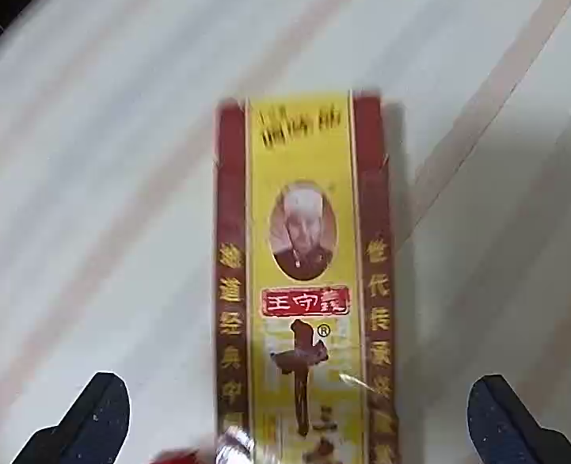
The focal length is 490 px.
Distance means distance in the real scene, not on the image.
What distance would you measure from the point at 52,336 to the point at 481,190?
0.196 meters

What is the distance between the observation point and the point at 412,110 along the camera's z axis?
0.692 feet

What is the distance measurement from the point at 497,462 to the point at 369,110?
0.430 ft

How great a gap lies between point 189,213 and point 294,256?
0.055m

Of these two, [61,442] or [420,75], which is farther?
[420,75]

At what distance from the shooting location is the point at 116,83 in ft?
0.729

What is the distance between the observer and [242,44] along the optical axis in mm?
226

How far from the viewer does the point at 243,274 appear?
170 millimetres

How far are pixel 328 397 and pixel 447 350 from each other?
0.190 feet

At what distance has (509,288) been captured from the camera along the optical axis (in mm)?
189

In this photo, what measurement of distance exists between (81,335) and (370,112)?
147 millimetres

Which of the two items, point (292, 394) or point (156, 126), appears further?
point (156, 126)

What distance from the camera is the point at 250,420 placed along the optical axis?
158 mm

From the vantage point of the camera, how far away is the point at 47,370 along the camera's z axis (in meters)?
0.188

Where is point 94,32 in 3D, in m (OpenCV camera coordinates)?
(-0.104, -0.109, 0.235)

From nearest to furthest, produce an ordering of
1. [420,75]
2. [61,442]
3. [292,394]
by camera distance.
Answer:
[61,442] → [292,394] → [420,75]

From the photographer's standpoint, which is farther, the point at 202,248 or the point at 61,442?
the point at 202,248

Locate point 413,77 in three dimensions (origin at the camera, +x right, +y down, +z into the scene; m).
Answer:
(0.060, -0.073, 0.216)

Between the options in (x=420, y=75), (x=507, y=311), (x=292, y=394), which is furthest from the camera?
(x=420, y=75)

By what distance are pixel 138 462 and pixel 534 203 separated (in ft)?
0.662

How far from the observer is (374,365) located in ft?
0.516

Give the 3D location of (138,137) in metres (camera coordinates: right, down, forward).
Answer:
(-0.067, -0.043, 0.211)

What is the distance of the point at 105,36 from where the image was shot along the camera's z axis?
9.18 inches
